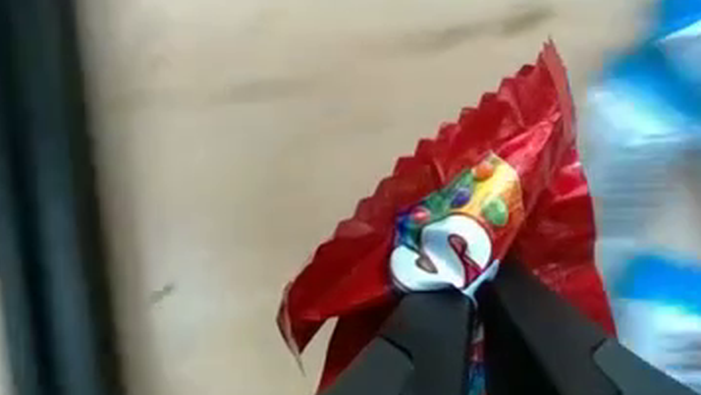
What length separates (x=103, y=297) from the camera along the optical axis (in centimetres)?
17.3

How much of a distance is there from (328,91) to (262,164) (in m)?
0.026

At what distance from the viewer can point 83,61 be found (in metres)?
0.172

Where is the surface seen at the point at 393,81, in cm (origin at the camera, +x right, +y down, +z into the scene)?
(1.2, -3.1, 16.9)

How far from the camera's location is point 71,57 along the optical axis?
0.170m

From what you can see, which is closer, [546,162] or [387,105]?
[546,162]

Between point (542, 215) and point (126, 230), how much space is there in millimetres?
115

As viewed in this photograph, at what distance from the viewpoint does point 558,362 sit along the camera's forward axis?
0.067 m

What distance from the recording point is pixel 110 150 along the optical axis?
173 millimetres

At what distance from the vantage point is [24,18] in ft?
0.534

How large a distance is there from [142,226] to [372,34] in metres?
0.079

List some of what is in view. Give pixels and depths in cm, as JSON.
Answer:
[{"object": "red candy packet", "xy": [462, 221], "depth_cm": 9.2}]

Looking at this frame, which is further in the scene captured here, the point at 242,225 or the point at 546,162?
the point at 242,225

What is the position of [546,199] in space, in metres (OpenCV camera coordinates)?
(0.033, 0.000, 0.104)

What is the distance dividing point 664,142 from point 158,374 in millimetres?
147

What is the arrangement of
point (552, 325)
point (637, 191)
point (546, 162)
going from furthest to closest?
point (637, 191)
point (546, 162)
point (552, 325)

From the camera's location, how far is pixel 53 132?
0.165 metres

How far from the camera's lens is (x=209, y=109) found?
17.1 cm
